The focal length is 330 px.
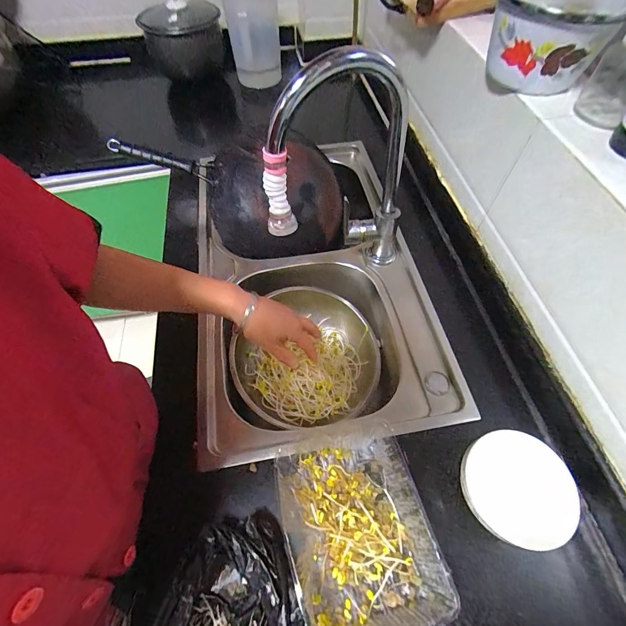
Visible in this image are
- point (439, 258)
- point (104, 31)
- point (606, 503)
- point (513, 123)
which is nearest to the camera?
point (606, 503)

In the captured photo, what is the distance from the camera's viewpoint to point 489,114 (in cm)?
56.4

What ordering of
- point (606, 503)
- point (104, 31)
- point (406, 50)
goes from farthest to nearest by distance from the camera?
point (104, 31)
point (406, 50)
point (606, 503)

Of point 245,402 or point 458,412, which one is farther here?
point 245,402

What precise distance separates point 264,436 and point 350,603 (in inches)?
8.58

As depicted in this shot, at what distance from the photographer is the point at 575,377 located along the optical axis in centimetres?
43.7

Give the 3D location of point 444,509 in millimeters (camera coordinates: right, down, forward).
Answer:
(172, 259, 436)

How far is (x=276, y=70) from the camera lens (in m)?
1.060

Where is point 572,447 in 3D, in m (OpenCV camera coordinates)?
(0.350, 0.182, 0.446)

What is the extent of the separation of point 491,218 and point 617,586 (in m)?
0.515

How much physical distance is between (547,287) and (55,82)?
4.623 ft

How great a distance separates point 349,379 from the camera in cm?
67.4

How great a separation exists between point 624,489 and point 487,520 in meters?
0.165

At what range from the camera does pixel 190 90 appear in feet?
3.401

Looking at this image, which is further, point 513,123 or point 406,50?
point 406,50

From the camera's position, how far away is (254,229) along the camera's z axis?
67.5 cm

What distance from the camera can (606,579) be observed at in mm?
400

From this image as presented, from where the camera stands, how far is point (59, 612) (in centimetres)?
23.7

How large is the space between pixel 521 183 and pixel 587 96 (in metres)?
0.119

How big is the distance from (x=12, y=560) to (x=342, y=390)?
20.74 inches

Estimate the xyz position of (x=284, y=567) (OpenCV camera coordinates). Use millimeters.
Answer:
(-32, 286, 374)

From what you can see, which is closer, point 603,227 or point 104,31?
point 603,227

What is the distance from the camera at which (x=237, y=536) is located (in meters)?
0.390
